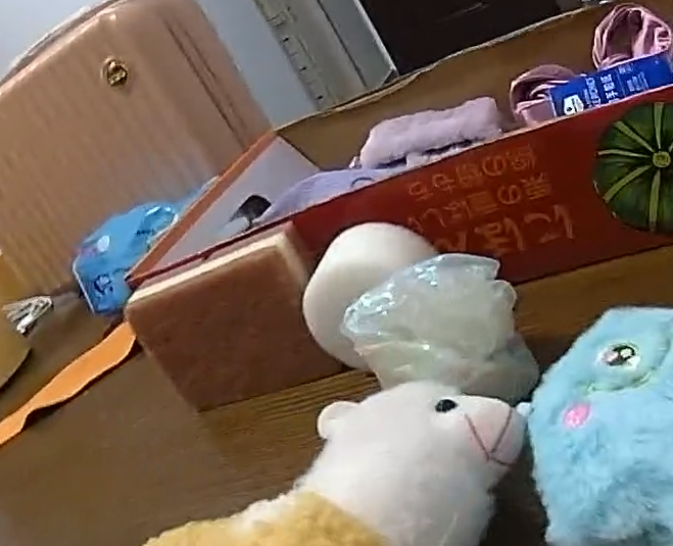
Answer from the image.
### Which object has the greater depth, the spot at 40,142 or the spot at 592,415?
the spot at 40,142

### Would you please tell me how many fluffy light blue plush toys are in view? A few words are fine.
Just one

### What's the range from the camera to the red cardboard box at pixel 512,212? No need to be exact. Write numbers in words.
thirty-two centimetres

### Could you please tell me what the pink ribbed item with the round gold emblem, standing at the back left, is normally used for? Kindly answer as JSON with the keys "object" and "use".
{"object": "suitcase", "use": "carrying clothes and belongings when travelling"}

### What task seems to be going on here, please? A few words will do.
Possibly sorting or packing assorted items

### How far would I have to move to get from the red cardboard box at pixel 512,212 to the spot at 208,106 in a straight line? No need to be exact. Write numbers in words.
forty-four centimetres

